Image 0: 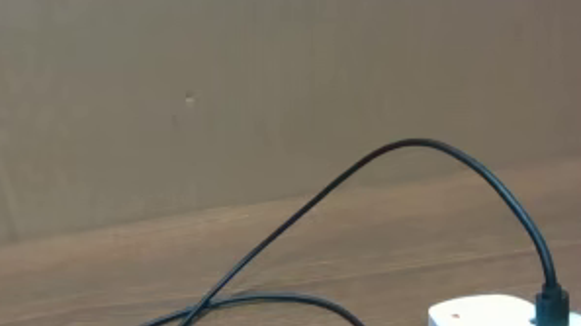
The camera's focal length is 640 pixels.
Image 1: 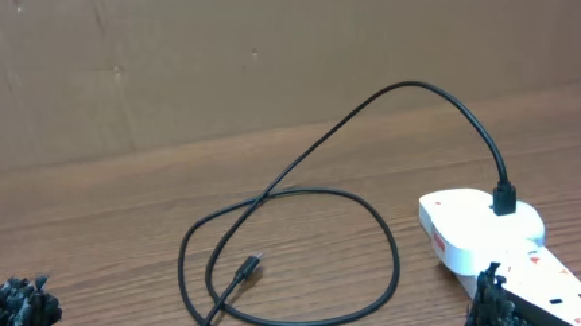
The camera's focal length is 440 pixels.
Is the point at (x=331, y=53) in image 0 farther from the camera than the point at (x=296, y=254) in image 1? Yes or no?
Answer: Yes.
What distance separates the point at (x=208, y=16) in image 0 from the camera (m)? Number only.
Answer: 0.573
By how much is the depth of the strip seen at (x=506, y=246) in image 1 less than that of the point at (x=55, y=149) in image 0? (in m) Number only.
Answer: 0.284
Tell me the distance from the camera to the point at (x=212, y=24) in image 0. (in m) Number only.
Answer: 0.576
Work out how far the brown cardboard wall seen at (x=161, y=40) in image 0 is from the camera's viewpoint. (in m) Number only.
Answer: 0.573
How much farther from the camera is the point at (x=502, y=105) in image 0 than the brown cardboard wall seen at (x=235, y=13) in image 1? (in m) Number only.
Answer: 0.089
